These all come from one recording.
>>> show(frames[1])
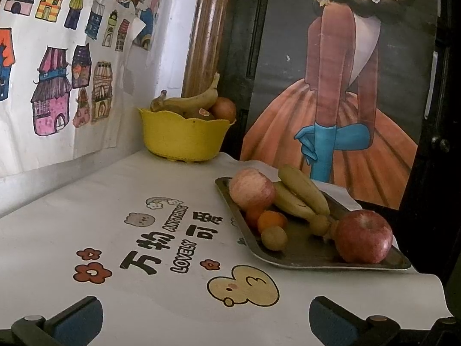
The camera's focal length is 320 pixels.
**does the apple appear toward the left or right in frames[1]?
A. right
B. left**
A

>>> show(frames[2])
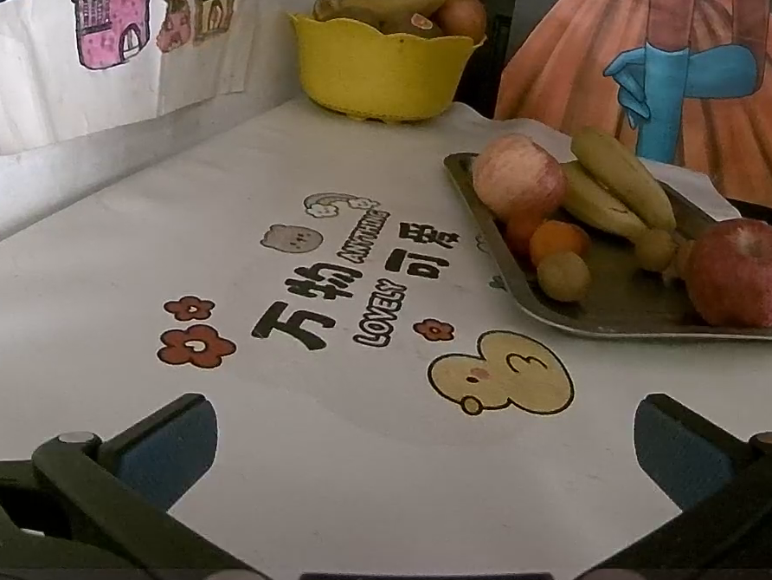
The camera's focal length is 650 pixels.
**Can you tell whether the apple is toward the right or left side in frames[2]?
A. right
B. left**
A

